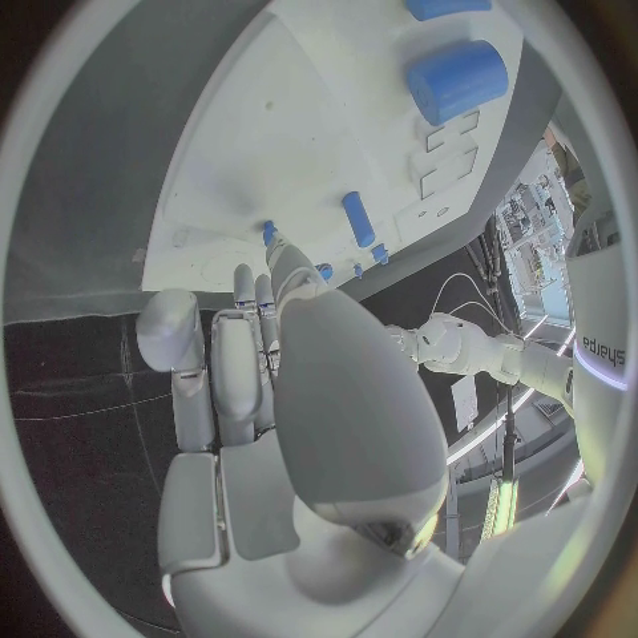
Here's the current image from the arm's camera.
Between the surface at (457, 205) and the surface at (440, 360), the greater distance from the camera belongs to the surface at (440, 360).
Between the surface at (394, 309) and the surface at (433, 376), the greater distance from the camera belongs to the surface at (433, 376).
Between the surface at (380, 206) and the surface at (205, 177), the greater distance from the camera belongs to the surface at (380, 206).
